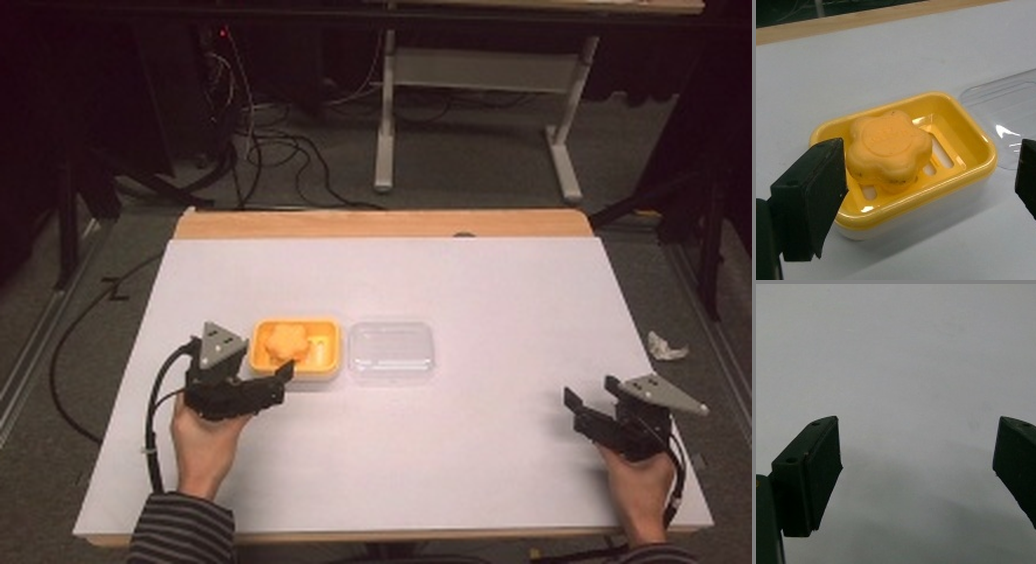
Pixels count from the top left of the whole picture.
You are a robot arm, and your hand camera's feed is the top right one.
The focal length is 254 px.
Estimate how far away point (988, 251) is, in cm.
18.0
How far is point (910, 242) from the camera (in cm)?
18.1
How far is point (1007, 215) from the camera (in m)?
0.20
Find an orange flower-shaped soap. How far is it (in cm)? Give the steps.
Location: (889, 147)
Edges: (850, 142), (931, 150)
Size in pixels = sqrt((931 - 850)^2 + (150 - 142)^2) = 81 px
Actual size ≈ 5.8 cm
Depth = focal length * actual size / size in pixels = 254 * 5.8 / 81 = 18.2 cm
